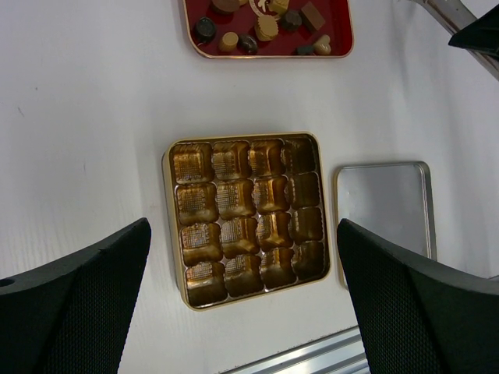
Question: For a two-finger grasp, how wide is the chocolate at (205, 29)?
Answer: 3cm.

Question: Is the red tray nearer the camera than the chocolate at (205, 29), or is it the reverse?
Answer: The chocolate.

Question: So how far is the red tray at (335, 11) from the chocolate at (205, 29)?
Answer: 21cm.

